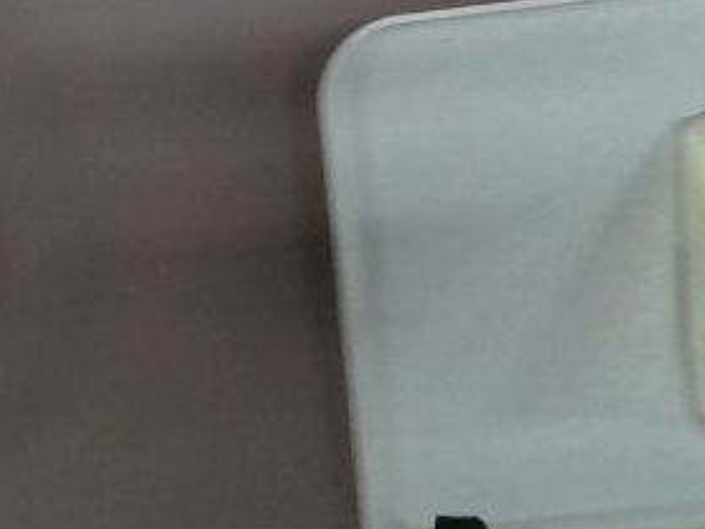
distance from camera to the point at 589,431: 0.476 m.
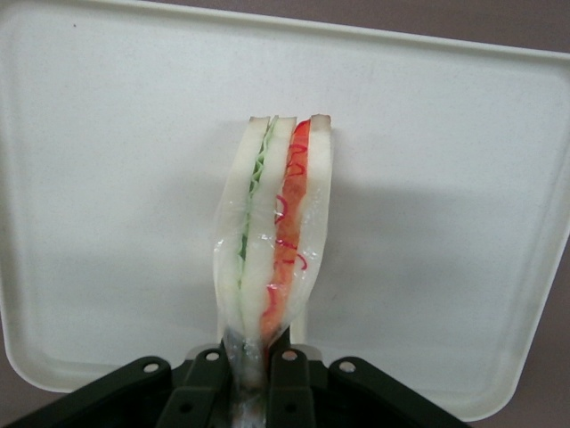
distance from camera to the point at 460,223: 0.235 m.
